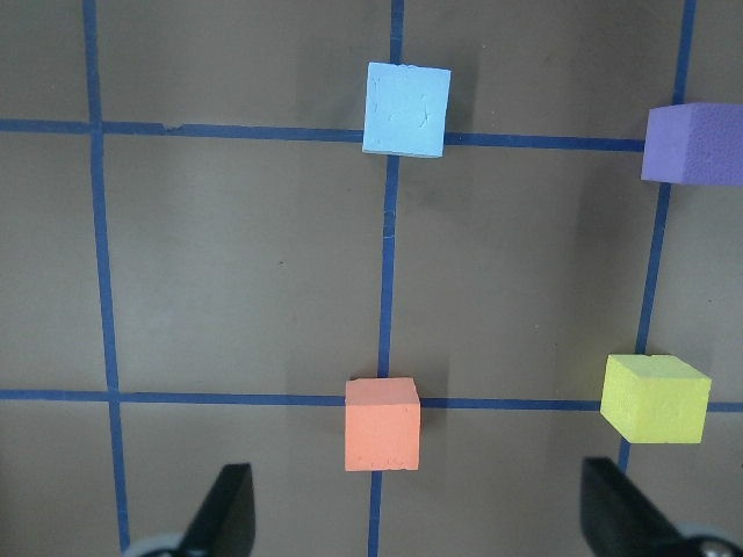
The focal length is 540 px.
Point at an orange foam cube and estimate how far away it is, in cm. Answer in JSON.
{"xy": [382, 424], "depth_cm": 43.7}
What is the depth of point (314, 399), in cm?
49.5
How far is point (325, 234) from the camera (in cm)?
46.3
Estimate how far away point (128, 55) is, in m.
0.428
